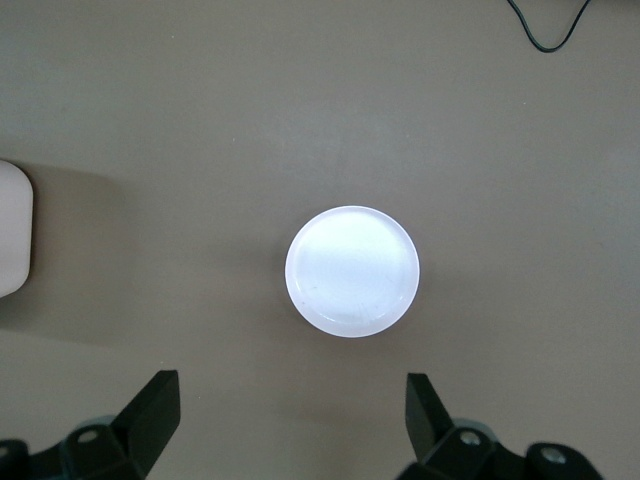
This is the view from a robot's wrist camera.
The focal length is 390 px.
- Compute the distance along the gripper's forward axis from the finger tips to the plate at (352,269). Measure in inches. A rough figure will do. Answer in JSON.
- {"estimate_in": 15}
